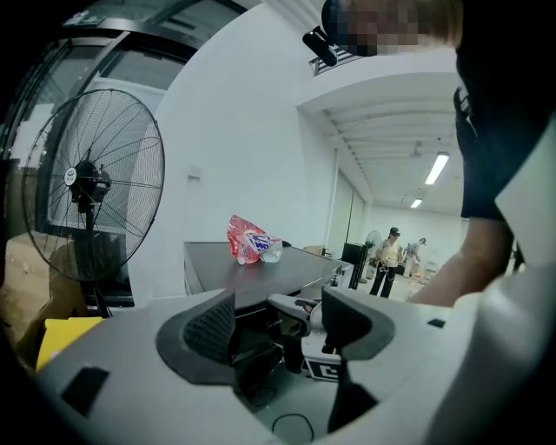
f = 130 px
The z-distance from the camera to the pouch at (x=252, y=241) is 0.46 metres.
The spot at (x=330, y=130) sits 1.80 metres from the camera.
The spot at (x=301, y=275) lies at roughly 0.41 metres from the camera.
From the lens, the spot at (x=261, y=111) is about 1.01 metres away.
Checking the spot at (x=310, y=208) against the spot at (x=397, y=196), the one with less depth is the spot at (x=310, y=208).
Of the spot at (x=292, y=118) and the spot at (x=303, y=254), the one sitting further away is the spot at (x=292, y=118).
